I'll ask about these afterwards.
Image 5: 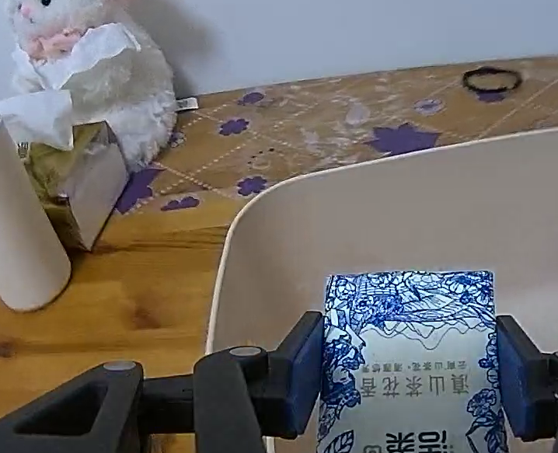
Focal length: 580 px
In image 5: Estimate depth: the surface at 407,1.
55.2 centimetres
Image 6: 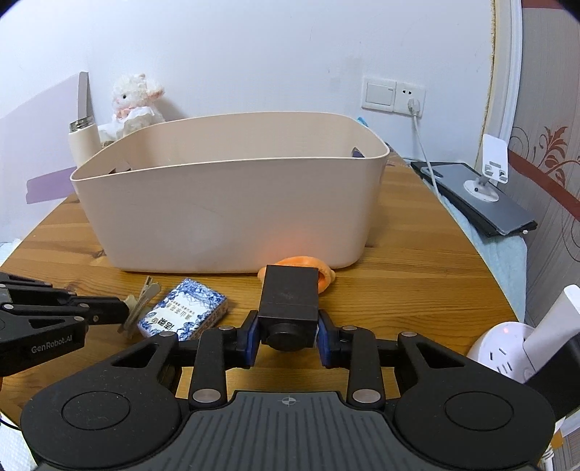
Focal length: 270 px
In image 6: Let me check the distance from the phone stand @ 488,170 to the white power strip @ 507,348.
46.7 centimetres
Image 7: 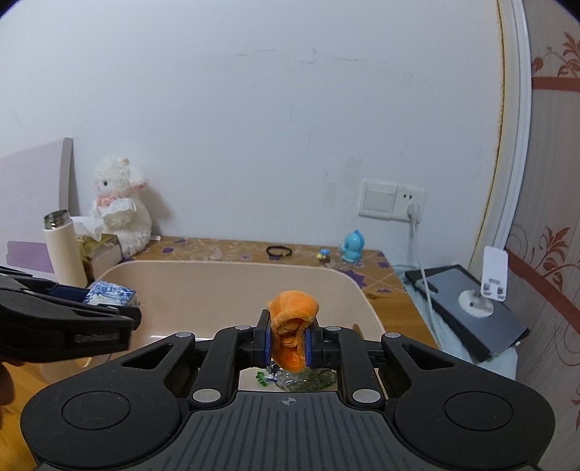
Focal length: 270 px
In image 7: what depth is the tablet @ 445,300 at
54.0 centimetres
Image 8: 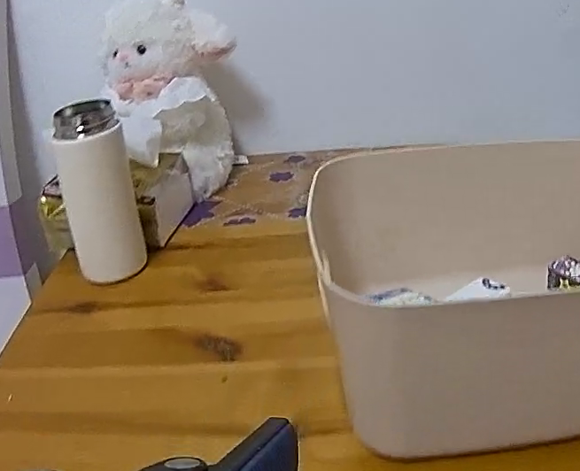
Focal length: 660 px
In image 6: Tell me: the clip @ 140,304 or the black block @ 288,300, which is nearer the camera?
The black block
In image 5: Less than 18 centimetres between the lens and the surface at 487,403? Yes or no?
Yes
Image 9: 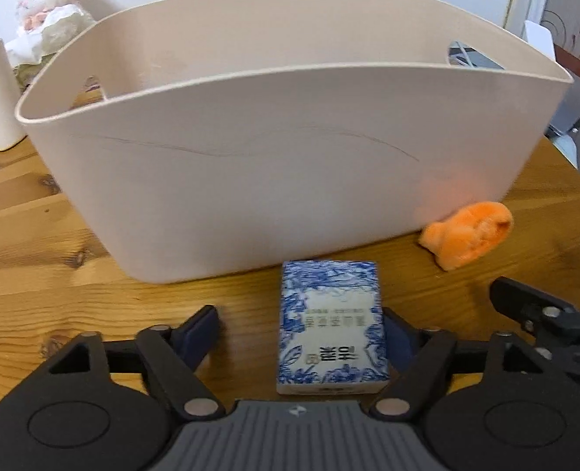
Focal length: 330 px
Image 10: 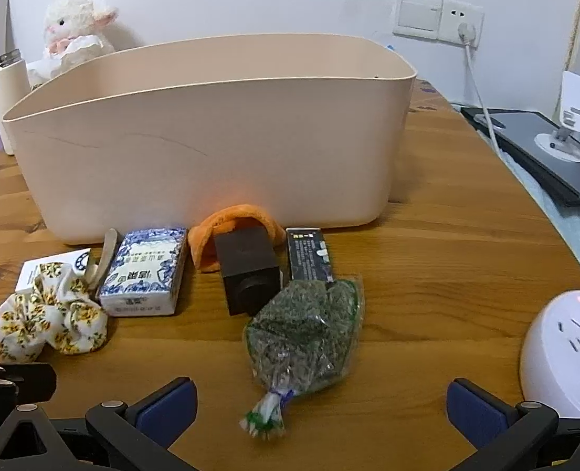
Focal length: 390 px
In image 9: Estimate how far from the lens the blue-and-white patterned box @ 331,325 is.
13.5 centimetres
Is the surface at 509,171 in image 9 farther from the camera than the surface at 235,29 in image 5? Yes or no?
No
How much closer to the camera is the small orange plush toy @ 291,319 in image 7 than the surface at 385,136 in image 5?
38.8 centimetres
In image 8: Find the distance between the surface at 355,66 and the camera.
79.1 centimetres
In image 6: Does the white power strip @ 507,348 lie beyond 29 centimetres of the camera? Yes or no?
No
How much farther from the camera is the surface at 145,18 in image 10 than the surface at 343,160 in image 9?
52.1 centimetres
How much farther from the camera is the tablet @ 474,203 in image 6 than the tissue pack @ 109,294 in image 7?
30.6 centimetres
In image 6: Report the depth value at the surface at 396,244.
30.1 centimetres
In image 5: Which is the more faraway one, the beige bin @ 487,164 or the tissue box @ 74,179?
The tissue box
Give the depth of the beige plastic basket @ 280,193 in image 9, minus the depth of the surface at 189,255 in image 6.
-10.4 centimetres
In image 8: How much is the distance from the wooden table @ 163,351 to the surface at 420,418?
23.0 centimetres
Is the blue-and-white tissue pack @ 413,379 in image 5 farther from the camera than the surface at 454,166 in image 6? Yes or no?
No
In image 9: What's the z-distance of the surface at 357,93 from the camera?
9.4 centimetres
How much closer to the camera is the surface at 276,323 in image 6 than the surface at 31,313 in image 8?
43.6 centimetres
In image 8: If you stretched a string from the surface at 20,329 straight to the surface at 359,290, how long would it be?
29.7 centimetres
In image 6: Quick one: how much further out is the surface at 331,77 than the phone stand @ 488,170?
12.4 centimetres
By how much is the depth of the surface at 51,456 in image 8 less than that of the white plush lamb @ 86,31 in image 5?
6.9 centimetres
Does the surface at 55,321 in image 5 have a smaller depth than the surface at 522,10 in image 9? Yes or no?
Yes
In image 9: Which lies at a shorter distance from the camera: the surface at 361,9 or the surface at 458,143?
The surface at 458,143
